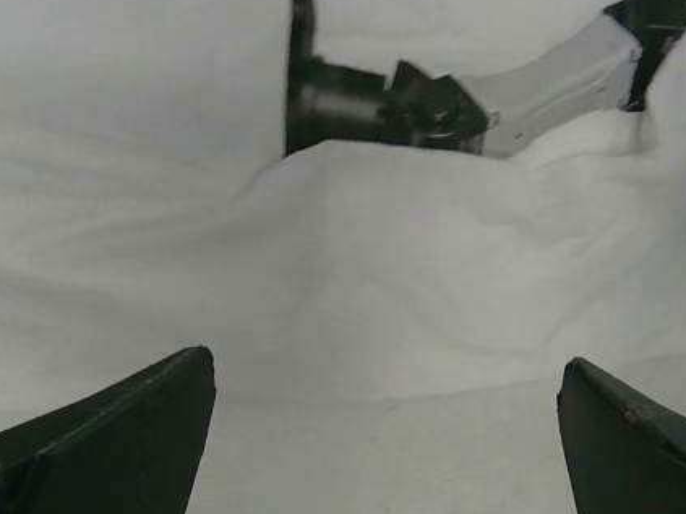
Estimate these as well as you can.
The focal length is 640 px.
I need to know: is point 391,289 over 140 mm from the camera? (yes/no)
Yes.
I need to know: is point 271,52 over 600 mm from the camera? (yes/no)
No.
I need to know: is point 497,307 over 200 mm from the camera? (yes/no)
Yes.
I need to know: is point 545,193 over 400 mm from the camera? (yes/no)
No.
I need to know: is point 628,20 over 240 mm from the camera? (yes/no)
Yes.
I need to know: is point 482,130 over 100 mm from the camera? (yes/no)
Yes.
